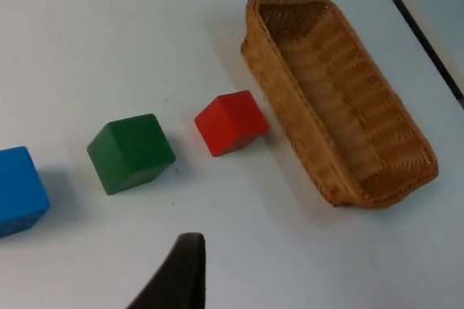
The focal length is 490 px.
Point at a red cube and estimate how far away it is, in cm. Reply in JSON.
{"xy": [232, 121], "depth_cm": 50.2}
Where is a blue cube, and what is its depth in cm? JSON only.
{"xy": [9, 199], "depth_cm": 34.1}
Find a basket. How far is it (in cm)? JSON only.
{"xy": [359, 144], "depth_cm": 68.1}
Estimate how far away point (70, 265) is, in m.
0.389
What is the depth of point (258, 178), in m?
0.549
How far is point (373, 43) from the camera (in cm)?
87.1
